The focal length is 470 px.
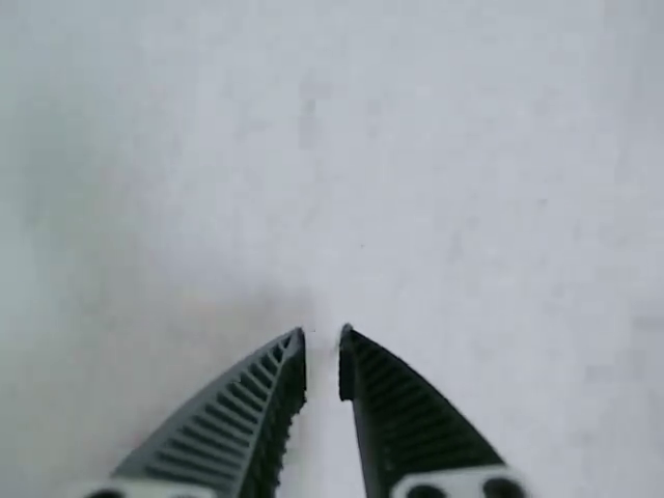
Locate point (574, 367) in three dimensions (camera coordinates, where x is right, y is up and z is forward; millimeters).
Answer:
(75, -37, 147)

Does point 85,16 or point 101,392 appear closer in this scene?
point 101,392

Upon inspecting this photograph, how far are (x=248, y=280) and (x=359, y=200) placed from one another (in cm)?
4.7

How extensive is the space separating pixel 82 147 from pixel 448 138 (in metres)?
0.135

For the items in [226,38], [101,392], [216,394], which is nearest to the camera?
[216,394]

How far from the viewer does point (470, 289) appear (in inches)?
6.09

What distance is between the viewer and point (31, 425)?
0.484 feet

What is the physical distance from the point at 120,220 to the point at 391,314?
100 millimetres

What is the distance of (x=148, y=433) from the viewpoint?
0.480ft

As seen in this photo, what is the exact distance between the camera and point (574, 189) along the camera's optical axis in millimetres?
162

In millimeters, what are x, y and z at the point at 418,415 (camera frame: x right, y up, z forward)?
(18, -34, 96)

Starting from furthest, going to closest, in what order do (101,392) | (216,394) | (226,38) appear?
1. (226,38)
2. (101,392)
3. (216,394)

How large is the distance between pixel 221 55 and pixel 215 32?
11 mm

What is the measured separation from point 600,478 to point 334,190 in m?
0.122

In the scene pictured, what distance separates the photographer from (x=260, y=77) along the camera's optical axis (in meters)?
0.180

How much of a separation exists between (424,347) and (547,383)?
0.039 meters

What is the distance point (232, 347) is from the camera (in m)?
0.152

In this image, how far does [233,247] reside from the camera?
0.162m

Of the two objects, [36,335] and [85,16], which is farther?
[85,16]

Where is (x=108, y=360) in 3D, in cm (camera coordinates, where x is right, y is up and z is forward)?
(-7.3, -3.6, 15.3)

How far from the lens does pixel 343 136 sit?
17.2 cm

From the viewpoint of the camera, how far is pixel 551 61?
17.7cm
